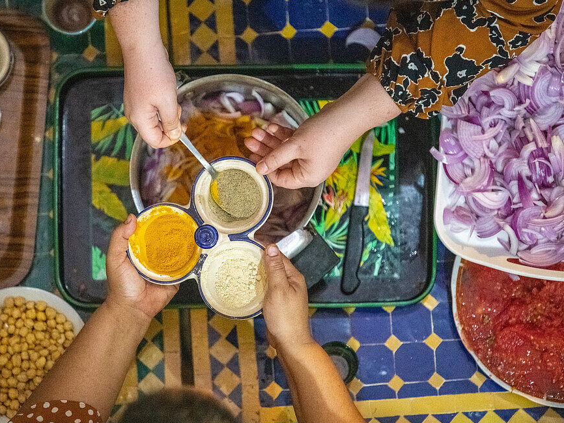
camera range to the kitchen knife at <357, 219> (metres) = 0.881
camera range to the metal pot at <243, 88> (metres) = 0.854
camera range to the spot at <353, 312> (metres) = 0.908
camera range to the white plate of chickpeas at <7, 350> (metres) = 0.889
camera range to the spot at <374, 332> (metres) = 0.907
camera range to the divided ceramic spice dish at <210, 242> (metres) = 0.810
